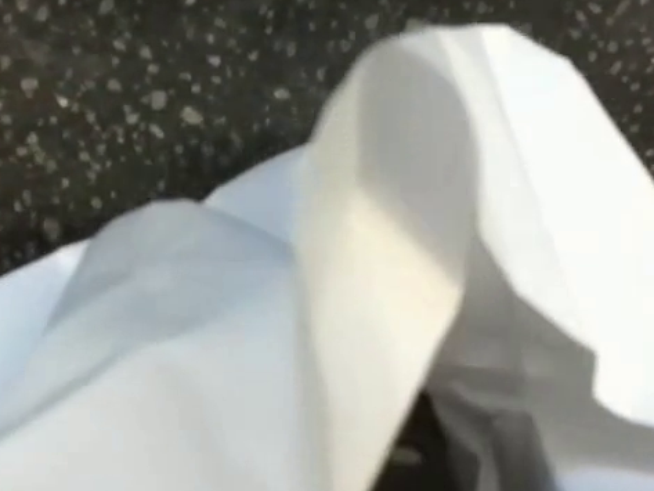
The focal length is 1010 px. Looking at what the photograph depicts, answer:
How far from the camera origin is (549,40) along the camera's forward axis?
0.17 meters

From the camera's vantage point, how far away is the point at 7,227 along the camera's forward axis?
17.7cm

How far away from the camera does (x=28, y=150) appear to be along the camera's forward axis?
0.17m

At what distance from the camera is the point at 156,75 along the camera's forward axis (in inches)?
6.61

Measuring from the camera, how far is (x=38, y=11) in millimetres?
161

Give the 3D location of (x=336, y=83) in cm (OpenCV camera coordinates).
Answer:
(0.1, -2.7, 17.2)

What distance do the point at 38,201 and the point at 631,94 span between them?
0.342 ft

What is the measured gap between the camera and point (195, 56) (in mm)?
167

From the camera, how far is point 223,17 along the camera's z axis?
6.48 inches

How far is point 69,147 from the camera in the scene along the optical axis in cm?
17.2

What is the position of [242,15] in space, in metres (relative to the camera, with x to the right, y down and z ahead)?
(-0.014, -0.037, 0.165)

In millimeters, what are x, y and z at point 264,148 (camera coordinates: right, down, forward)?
(-11, -17, 176)

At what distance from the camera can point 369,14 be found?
6.58 inches
